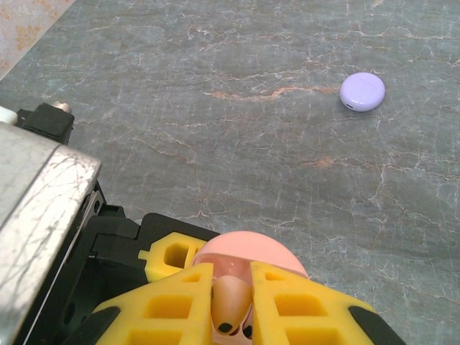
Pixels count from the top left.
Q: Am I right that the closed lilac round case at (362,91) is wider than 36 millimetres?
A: Yes
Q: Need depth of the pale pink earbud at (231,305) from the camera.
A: 82 millimetres
